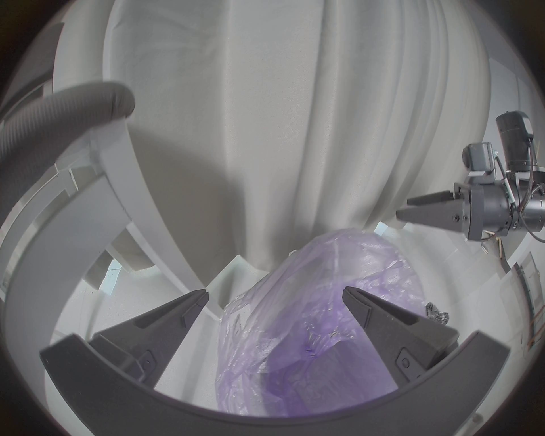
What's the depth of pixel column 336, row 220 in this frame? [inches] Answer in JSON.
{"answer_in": 12.8}
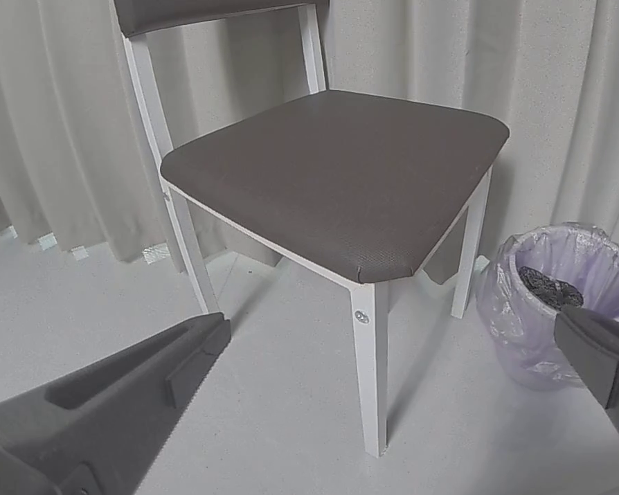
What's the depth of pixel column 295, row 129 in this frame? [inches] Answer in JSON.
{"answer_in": 19.6}
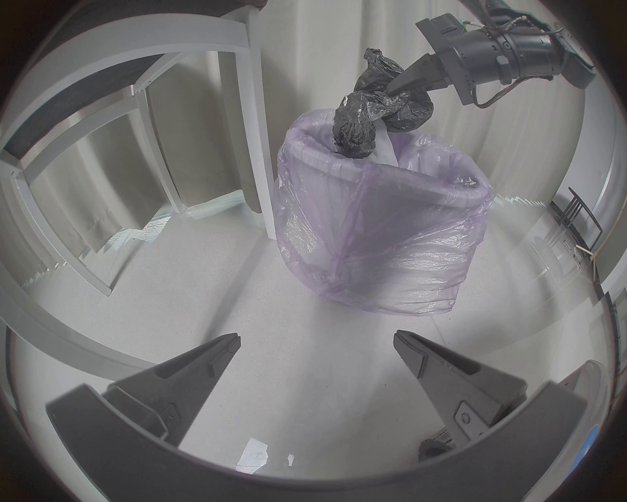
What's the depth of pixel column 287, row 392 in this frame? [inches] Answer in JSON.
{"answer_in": 7.8}
